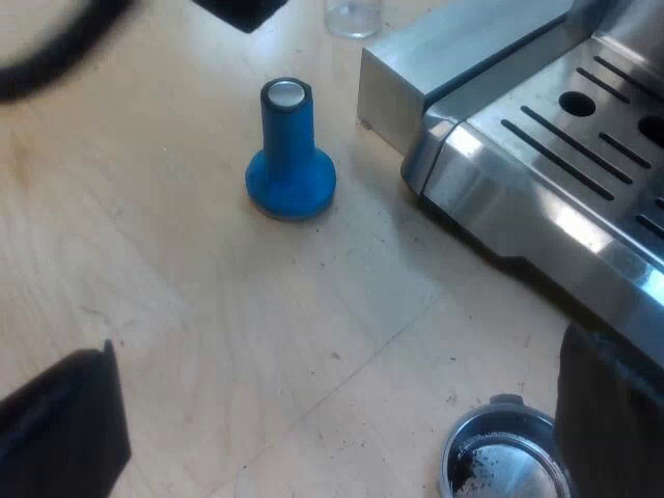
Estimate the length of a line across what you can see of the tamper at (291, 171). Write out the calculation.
True size ≈ 7.4 cm
Edges: (283, 219), (308, 86)
Apparent size = sqrt((308 - 283)^2 + (219 - 86)^2) = 135 px
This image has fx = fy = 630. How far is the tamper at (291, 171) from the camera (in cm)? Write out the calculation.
Depth = focal length * true size / apparent size = 630 * 7.4 / 135 = 34.5 cm
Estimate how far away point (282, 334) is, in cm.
31.0
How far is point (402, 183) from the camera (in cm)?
37.1
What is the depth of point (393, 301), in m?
0.32
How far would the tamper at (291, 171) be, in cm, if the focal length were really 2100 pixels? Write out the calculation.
Depth = focal length * true size / apparent size = 2100 * 7.4 / 135 = 115.1 cm
